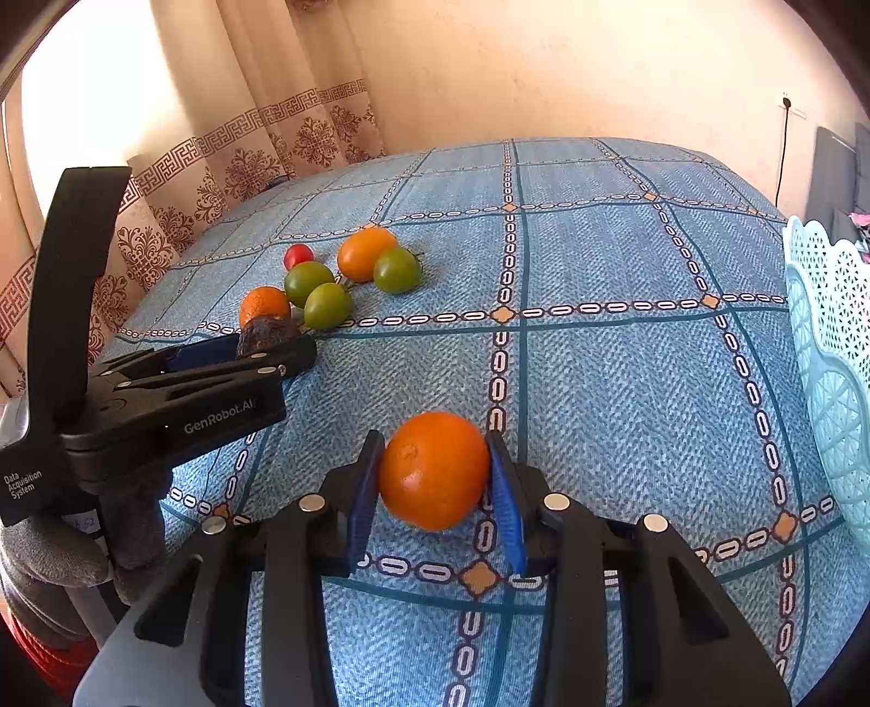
Input: The orange fruit @ (433,475) doesn't move. Which way, right or left, does the red fruit @ (297,254) need to travel in the image to reach it?
a: left
b: right
Output: b: right
Input: With respect to the camera, is the green fruit @ (397,268) moved farther or closer when it's brought to the orange fruit @ (433,475)?
a: farther
b: closer
Output: b: closer
Input: Camera-relative depth: does the red fruit @ (297,254) move closer or farther to get to the orange fruit @ (433,475)?
a: farther
b: closer
Output: b: closer
Input: Relative to the red fruit @ (297,254), is the orange fruit @ (433,475) up or down in the image?
a: down
b: up
Output: a: down
Input: Fingers open to 5.9 cm. Is the orange fruit @ (433,475) too wide for them?
a: No
b: Yes
Output: a: No
